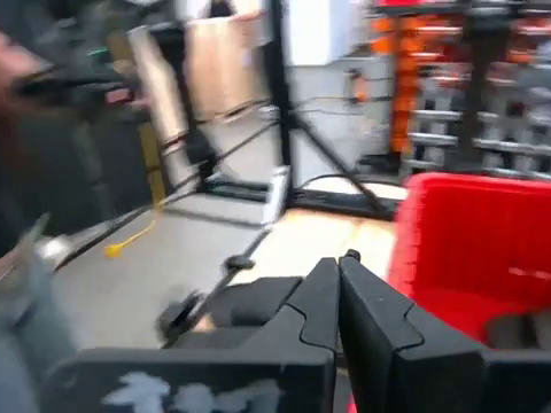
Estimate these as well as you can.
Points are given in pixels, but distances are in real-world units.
Input: How far off is point (378, 95) from point (475, 252)?
Output: 229 centimeters
Input: Point (141, 232) — depth?
Output: 238 centimeters
Input: From this vantage point, how far off is point (165, 264)?
Output: 205 centimeters
Input: Any idea how far point (165, 264) is from point (141, 232)?
Output: 44 centimeters
